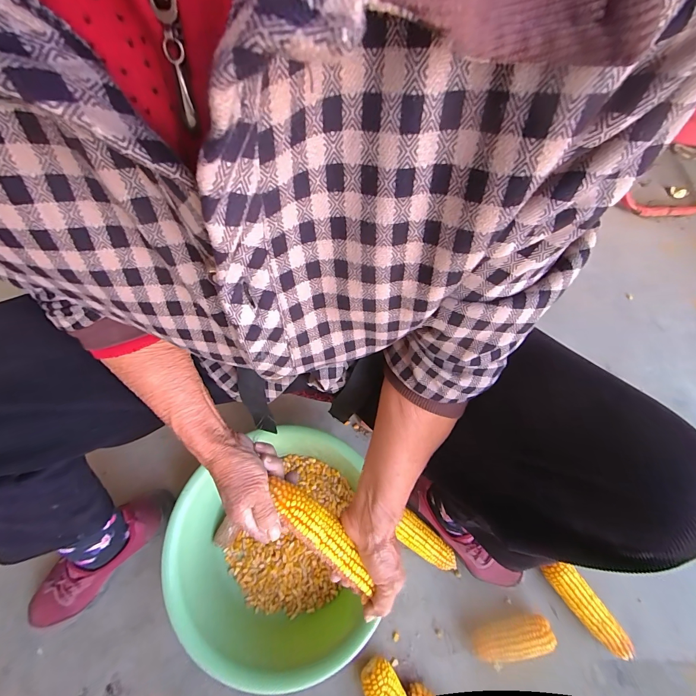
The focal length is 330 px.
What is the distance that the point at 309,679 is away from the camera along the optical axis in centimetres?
45.2

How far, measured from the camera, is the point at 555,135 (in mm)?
104

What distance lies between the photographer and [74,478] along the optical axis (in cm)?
41.1

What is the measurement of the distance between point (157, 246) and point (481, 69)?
0.147 meters

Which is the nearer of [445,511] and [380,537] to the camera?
[380,537]

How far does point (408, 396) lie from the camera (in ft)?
0.978

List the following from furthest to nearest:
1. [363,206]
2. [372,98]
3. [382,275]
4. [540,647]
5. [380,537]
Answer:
[540,647]
[380,537]
[382,275]
[363,206]
[372,98]

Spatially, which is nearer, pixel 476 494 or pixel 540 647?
pixel 476 494

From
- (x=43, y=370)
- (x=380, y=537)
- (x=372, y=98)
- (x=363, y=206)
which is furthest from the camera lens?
(x=380, y=537)

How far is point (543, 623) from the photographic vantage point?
0.560 metres

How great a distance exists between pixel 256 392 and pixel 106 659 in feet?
1.961

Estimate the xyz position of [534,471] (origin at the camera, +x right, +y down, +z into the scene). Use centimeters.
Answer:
(14.8, 9.8, 26.5)

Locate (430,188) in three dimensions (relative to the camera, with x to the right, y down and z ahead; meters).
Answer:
(0.033, -0.064, 0.135)

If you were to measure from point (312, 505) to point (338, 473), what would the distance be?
0.930ft

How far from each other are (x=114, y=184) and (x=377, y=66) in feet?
0.361

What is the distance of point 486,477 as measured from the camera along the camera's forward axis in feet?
0.960

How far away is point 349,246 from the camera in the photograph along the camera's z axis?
0.528 ft

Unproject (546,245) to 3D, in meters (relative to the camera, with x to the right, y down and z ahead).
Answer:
(0.096, -0.050, 0.162)

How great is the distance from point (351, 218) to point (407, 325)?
80mm

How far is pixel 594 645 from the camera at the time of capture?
23.25 inches

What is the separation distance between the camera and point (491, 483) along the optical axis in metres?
0.289

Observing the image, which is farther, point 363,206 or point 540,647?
point 540,647

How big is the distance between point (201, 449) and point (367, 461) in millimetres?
174
